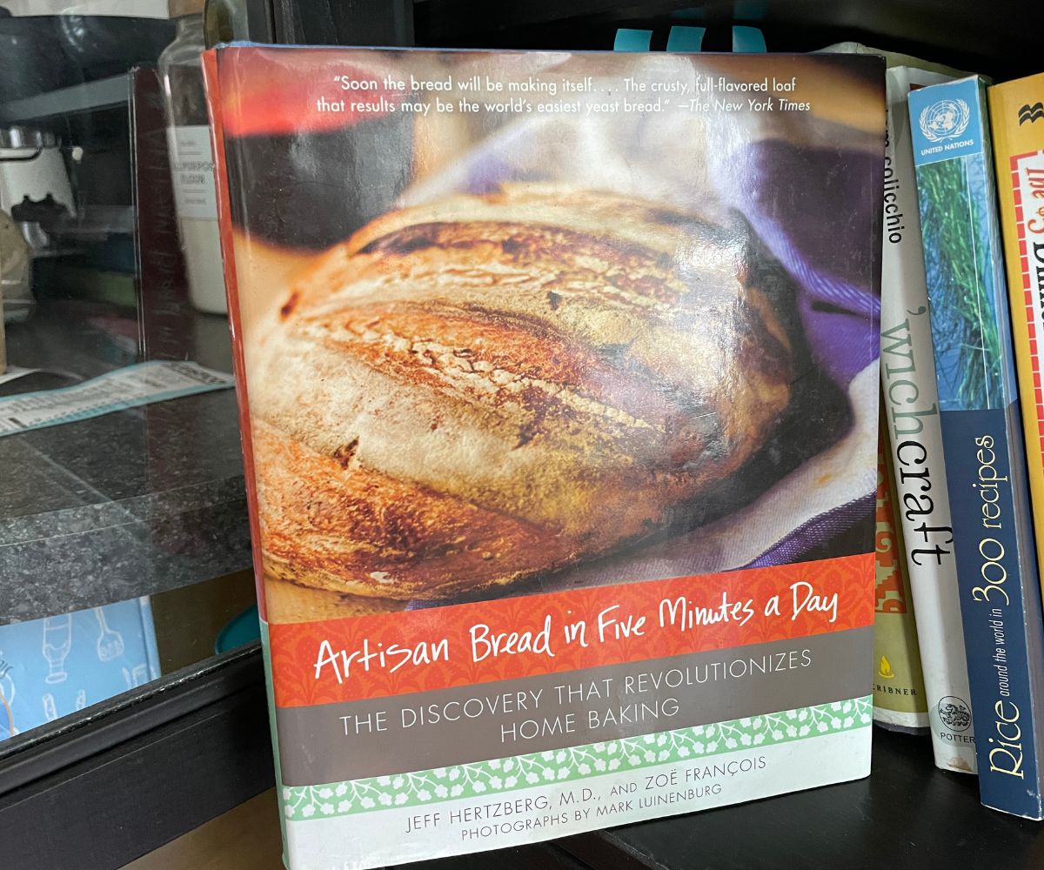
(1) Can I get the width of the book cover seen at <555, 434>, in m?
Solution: 0.193 metres
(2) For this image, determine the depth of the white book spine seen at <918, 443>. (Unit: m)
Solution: 0.438 metres
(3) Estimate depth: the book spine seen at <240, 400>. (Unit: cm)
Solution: 39.2 centimetres
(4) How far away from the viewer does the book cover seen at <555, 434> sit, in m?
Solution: 0.409 metres
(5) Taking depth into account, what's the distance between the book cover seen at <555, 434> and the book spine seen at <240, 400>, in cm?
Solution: 9.6 centimetres
